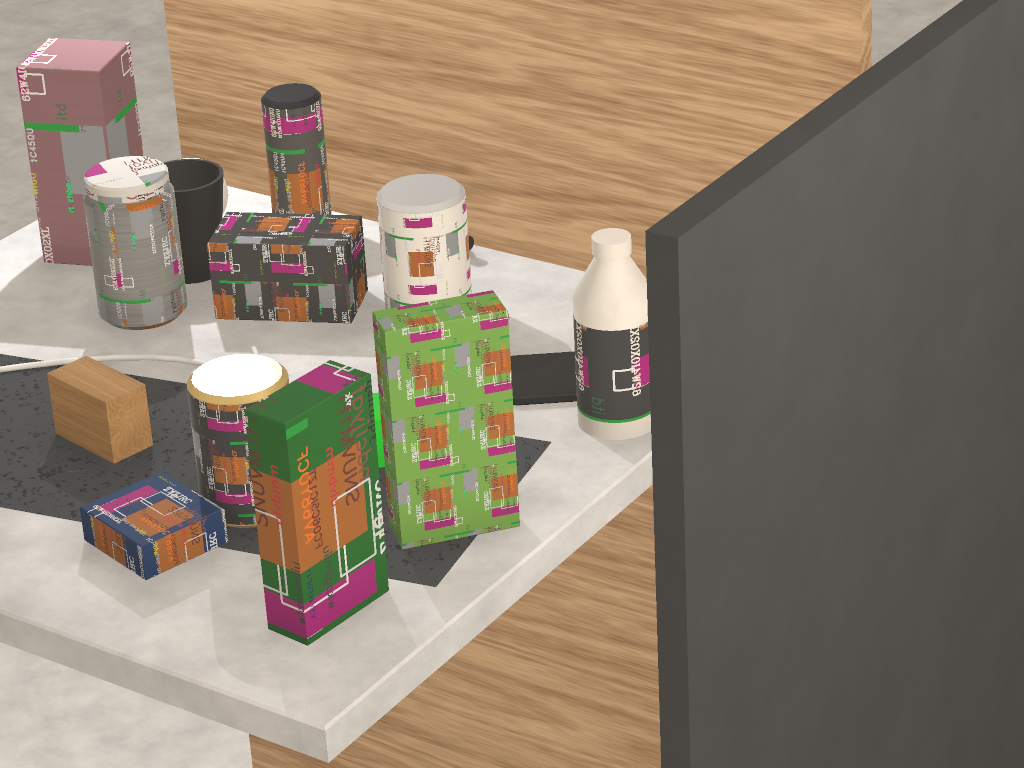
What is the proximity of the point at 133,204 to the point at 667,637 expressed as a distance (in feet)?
2.797

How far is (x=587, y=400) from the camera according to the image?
208.4 cm

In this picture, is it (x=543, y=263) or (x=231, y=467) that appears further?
(x=543, y=263)

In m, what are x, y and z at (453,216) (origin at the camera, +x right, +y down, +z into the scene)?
(-0.048, -0.138, 2.238)

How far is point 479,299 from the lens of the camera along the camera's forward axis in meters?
1.916

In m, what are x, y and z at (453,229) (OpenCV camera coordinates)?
(-0.048, -0.128, 2.243)

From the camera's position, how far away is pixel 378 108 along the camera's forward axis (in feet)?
8.239

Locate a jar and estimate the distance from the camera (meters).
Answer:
(134,242), 2.253 meters

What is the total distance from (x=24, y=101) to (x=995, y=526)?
943 mm

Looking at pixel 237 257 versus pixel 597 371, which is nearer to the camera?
pixel 597 371

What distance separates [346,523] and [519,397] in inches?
12.70

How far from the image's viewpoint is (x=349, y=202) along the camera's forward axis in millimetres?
2582

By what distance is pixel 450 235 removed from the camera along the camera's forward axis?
7.357 feet

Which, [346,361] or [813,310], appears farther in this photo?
[346,361]

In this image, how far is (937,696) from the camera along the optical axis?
1.897 metres

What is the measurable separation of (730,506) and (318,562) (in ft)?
1.284

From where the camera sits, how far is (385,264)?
7.440ft

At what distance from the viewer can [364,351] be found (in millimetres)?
2241

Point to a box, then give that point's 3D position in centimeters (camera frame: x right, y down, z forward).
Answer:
(75, 131), at (-37.8, -21.9, 235.3)
